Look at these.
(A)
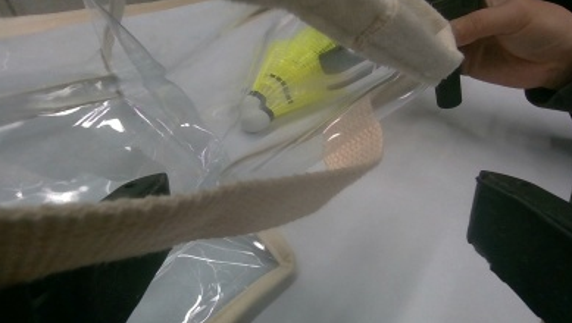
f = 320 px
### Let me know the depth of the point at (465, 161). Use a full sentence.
The estimated depth of the point at (465, 161) from the camera is 28.8 centimeters.

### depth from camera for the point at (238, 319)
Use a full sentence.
The point at (238, 319) has a depth from the camera of 15.4 centimeters.

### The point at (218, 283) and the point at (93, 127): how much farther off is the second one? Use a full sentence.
The point at (93, 127) is more remote from the camera than the point at (218, 283) by 8.4 centimeters.

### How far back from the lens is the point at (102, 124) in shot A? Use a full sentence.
The point at (102, 124) in shot A appears at a camera distance of 25.5 centimeters.

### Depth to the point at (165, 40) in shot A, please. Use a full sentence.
In camera coordinates, the point at (165, 40) in shot A has a depth of 38.2 centimeters.

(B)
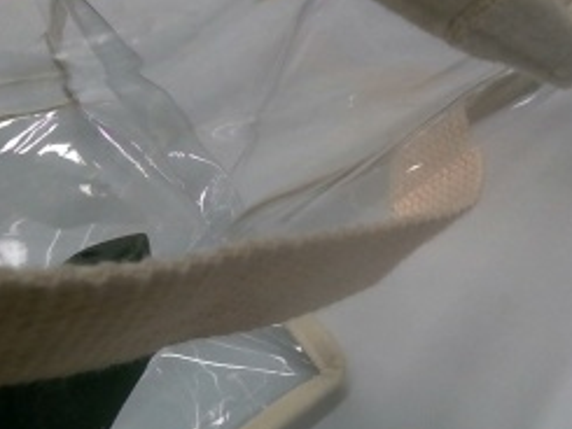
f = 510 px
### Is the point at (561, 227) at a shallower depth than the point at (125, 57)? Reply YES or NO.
YES

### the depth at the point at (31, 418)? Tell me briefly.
The point at (31, 418) sits 6.3 centimeters from the camera.

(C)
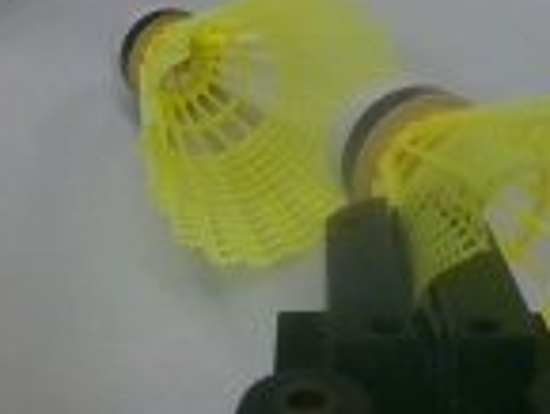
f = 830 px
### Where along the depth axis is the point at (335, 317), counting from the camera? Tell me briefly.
The depth of the point at (335, 317) is 8.2 centimeters.

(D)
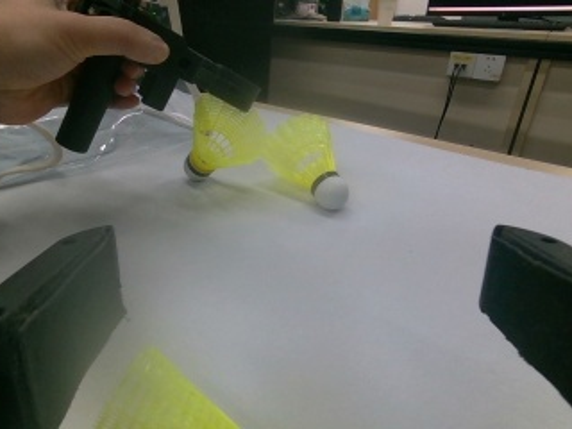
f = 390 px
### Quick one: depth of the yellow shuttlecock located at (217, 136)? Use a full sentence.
The camera sees the yellow shuttlecock located at (217, 136) at a depth of 31.4 centimeters.

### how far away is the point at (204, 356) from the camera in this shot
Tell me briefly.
The depth of the point at (204, 356) is 17.8 centimeters.

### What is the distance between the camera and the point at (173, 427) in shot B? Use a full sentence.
The estimated depth of the point at (173, 427) in shot B from the camera is 16.5 centimeters.

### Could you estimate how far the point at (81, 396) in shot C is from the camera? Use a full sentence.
The camera is separated from the point at (81, 396) in shot C by 18.9 centimeters.

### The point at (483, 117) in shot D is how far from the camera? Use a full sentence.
The point at (483, 117) in shot D sits 142.9 centimeters from the camera.

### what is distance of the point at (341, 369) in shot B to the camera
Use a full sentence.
The camera's distance to the point at (341, 369) in shot B comes out to 18.0 centimeters.

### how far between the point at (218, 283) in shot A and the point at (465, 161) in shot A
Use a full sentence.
Taking depth into account, the point at (218, 283) in shot A and the point at (465, 161) in shot A are 24.2 centimeters apart.

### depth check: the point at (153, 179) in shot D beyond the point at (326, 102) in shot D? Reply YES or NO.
NO

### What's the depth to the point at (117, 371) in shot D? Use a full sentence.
The distance between the lens and the point at (117, 371) in shot D is 16.8 centimeters.

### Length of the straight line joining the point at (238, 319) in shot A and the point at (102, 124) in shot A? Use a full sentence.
The real-world distance between the point at (238, 319) in shot A and the point at (102, 124) in shot A is approximately 19.3 centimeters.

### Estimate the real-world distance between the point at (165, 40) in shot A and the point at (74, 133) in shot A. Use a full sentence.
The point at (165, 40) in shot A and the point at (74, 133) in shot A are 18.7 centimeters apart.

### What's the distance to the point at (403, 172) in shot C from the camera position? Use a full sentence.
The distance between the lens and the point at (403, 172) in shot C is 12.2 centimeters.

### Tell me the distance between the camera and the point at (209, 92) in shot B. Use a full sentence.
The camera sees the point at (209, 92) in shot B at a depth of 33.0 centimeters.

